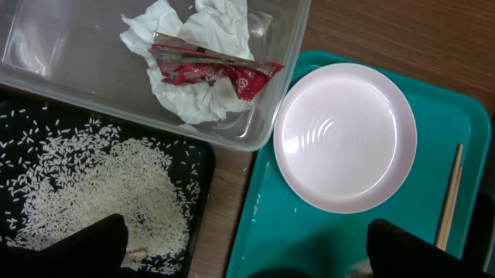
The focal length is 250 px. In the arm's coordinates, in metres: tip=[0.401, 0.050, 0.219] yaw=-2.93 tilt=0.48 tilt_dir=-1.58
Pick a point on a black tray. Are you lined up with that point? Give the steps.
Black tray: pixel (73, 116)
Where the gripper would land: (226, 168)
Offset right in the image ≈ -0.182 m
Offset up in the image ≈ 0.061 m
Image right, in the arm's axes = (cos(yaw), sin(yaw)) = (cos(-2.93), sin(-2.93)) = (-0.978, -0.210)
Image up, in the arm's axes = (-sin(yaw), cos(yaw)) = (0.210, -0.978)
Move = offset right × image right + offset up × image up = -0.182 × (-0.978, -0.210) + 0.061 × (0.210, -0.978) = (0.191, -0.021) m
Goal = tip + move = (0.401, 0.050) + (0.191, -0.021) = (0.592, 0.029) m
Length of the move = √(0.191² + (-0.021)²) = 0.192 m
Lined up (within 0.02 m)? 0.192 ≥ 0.02, so no
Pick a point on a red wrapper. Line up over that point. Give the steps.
Red wrapper: pixel (191, 65)
Where the gripper would land: (226, 168)
Offset right in the image ≈ -0.039 m
Offset up in the image ≈ 0.110 m
Image right, in the arm's axes = (cos(yaw), sin(yaw)) = (cos(-2.93), sin(-2.93)) = (-0.978, -0.210)
Image up, in the arm's axes = (-sin(yaw), cos(yaw)) = (0.210, -0.978)
Move = offset right × image right + offset up × image up = -0.039 × (-0.978, -0.210) + 0.110 × (0.210, -0.978) = (0.061, -0.099) m
Goal = tip + move = (0.401, 0.050) + (0.061, -0.099) = (0.462, -0.049) m
Length of the move = √(0.061² + (-0.099)²) = 0.116 m
Already lined up (within 0.02 m)? 0.116 ≥ 0.02, so no
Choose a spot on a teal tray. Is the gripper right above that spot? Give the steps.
Teal tray: pixel (306, 242)
Where the gripper would land: (226, 168)
Offset right in the image ≈ 0.105 m
Offset up in the image ≈ -0.096 m
Image right, in the arm's axes = (cos(yaw), sin(yaw)) = (cos(-2.93), sin(-2.93)) = (-0.978, -0.210)
Image up, in the arm's axes = (-sin(yaw), cos(yaw)) = (0.210, -0.978)
Move = offset right × image right + offset up × image up = 0.105 × (-0.978, -0.210) + (-0.096) × (0.210, -0.978) = (-0.123, 0.072) m
Goal = tip + move = (0.401, 0.050) + (-0.123, 0.072) = (0.278, 0.122) m
Length of the move = √((-0.123)² + 0.072²) = 0.143 m
Lined up (within 0.02 m)? 0.143 ≥ 0.02, so no
